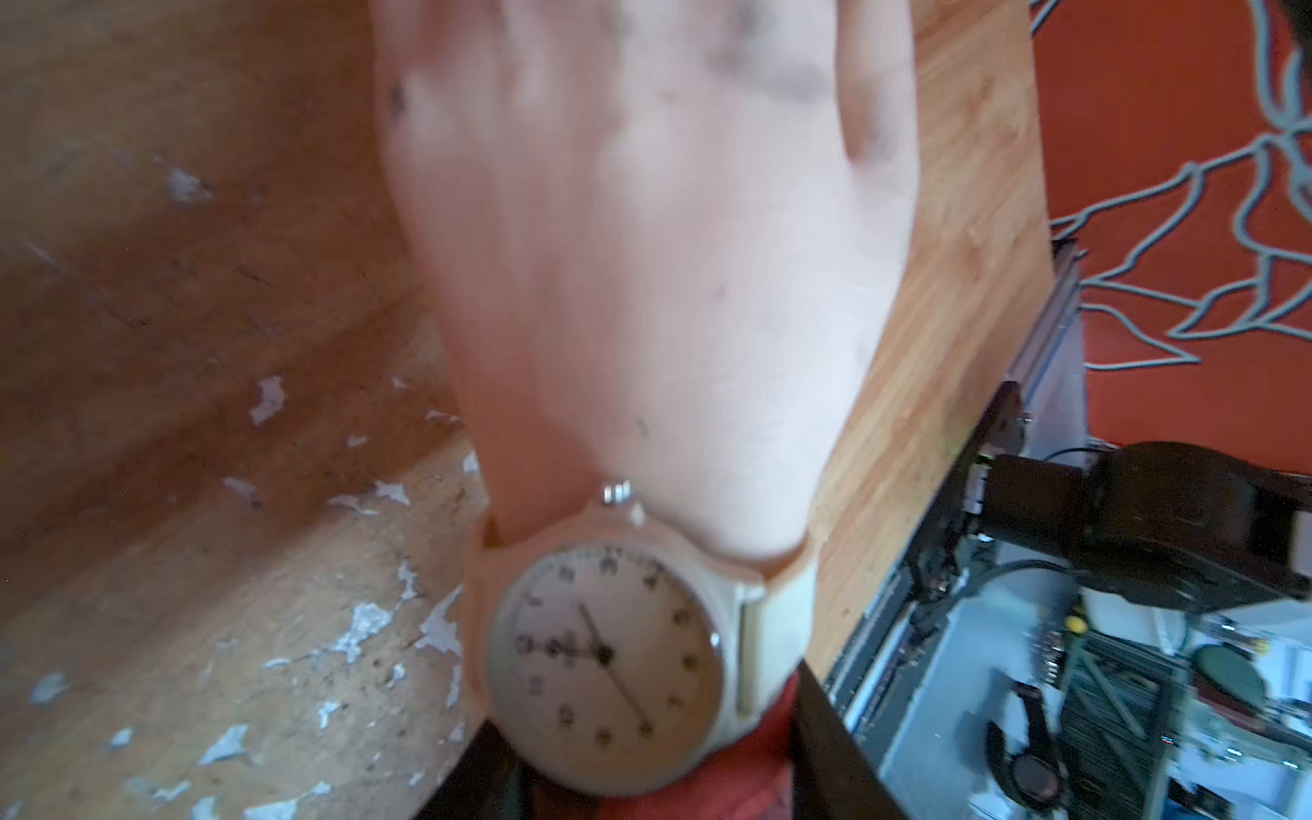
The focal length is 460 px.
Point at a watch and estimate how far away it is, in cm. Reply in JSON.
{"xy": [603, 704], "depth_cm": 6.4}
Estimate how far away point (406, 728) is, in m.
0.134
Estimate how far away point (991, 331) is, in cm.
37.6
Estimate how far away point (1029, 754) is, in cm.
49.6
